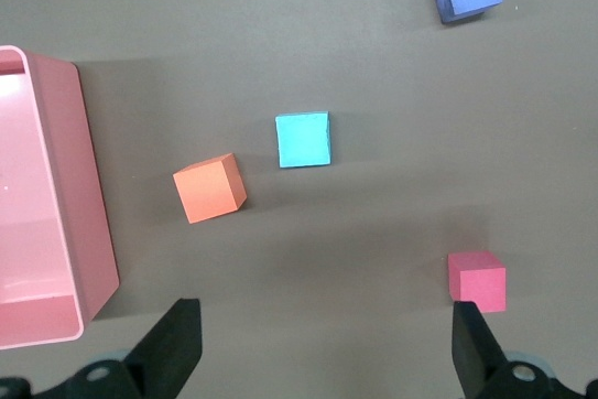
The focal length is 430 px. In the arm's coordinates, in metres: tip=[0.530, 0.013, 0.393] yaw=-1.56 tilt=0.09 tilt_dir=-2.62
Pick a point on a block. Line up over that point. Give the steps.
Block: at (209, 185)
Spot straight below the gripper: (335, 147)
Error right in the picture ≈ -0.145 m
Error up in the picture ≈ -0.031 m
Picture right, in the arm's axes = (cos(yaw), sin(yaw)) = (cos(-1.56), sin(-1.56)) = (0.011, -1.000)
Picture up, in the arm's axes = (-sin(yaw), cos(yaw)) = (1.000, 0.011)
Move = error right * picture right + error up * picture up = -0.145 * (0.011, -1.000) + (-0.031) * (1.000, 0.011) = (-0.033, 0.145) m
Target = tip + move = (0.530, 0.013) + (-0.033, 0.145) = (0.497, 0.158) m
Distance to move = sqrt((-0.033)^2 + 0.145^2) = 0.149 m
Lined up to begin with (within 0.02 m)? 0.149 >= 0.02, so no
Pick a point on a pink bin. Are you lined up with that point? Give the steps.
Pink bin: at (82, 282)
Spot straight below the gripper: (335, 147)
Error right in the picture ≈ -0.286 m
Error up in the picture ≈ -0.132 m
Picture right, in the arm's axes = (cos(yaw), sin(yaw)) = (cos(-1.56), sin(-1.56)) = (0.011, -1.000)
Picture up, in the arm's axes = (-sin(yaw), cos(yaw)) = (1.000, 0.011)
Move = error right * picture right + error up * picture up = -0.286 * (0.011, -1.000) + (-0.132) * (1.000, 0.011) = (-0.135, 0.285) m
Target = tip + move = (0.530, 0.013) + (-0.135, 0.285) = (0.395, 0.298) m
Distance to move = sqrt((-0.135)^2 + 0.285^2) = 0.315 m
Lined up (within 0.02 m)? 0.315 >= 0.02, so no
